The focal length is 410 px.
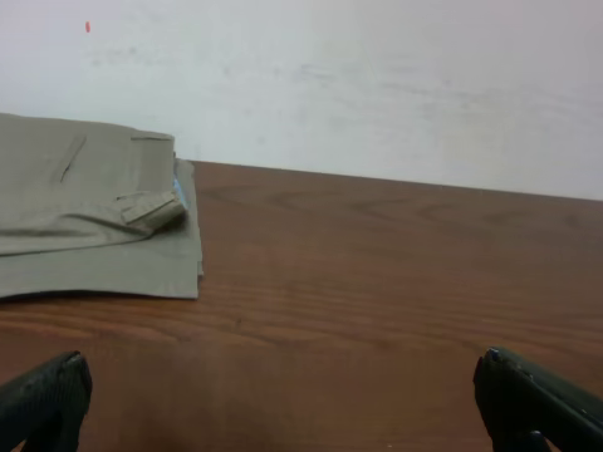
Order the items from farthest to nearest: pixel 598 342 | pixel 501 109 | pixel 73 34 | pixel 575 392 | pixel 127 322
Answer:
pixel 501 109 > pixel 73 34 > pixel 598 342 > pixel 127 322 > pixel 575 392

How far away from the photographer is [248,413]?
10.61 inches

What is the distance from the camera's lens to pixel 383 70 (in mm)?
553

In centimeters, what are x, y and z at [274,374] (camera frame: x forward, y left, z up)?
(30.0, 2.0, -11.0)

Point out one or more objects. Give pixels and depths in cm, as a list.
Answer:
- white wall (383, 75): 55.7 cm

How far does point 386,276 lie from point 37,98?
0.513m

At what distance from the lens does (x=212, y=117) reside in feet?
1.866

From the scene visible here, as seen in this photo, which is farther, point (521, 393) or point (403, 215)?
point (403, 215)

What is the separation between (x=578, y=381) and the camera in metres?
0.345

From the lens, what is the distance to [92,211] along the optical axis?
14.19 inches

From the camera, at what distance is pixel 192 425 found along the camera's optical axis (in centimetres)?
25.6

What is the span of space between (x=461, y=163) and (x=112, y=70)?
0.518 metres

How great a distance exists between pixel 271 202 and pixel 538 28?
41.3 cm

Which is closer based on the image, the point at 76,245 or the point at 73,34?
the point at 76,245

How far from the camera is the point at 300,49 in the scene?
1.740 feet

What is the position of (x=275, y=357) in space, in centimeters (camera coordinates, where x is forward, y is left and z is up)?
(31.4, 2.0, -10.1)

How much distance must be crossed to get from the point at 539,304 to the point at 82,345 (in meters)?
0.429

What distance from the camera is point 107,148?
0.450 m
